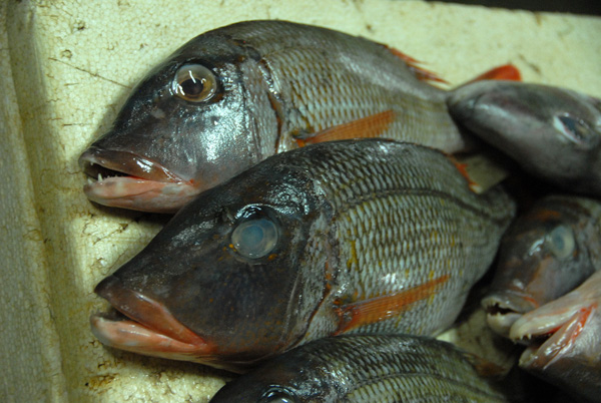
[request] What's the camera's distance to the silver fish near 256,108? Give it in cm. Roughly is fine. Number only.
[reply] 65
